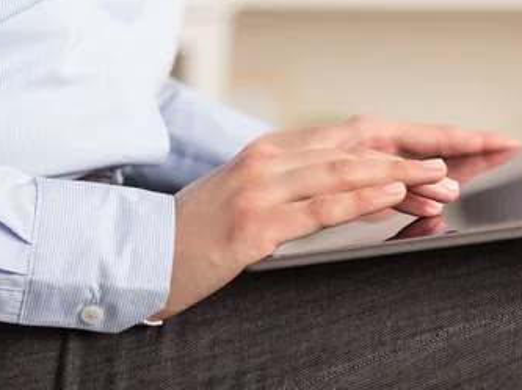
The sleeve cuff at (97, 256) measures 8.8 cm across.
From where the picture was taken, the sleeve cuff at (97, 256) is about 106.5 cm away.
